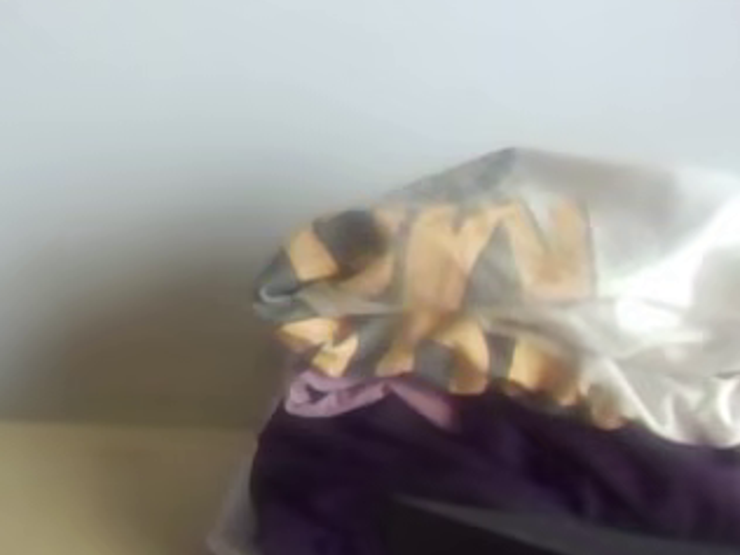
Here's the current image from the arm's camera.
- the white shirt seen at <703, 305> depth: 0.302 m
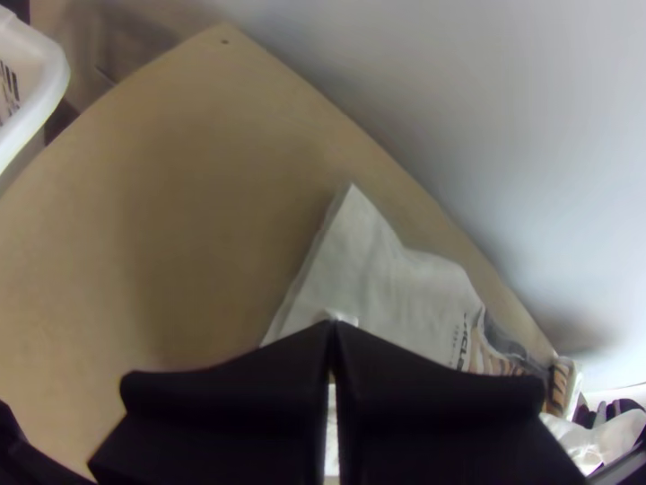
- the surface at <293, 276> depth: 0.210 m
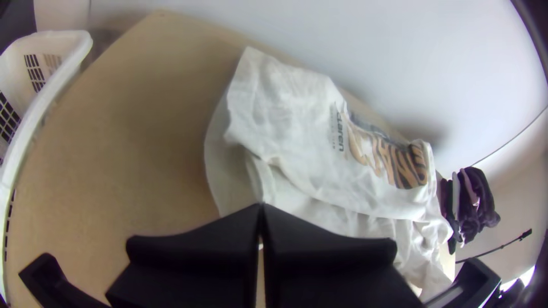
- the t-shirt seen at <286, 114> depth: 0.219 m
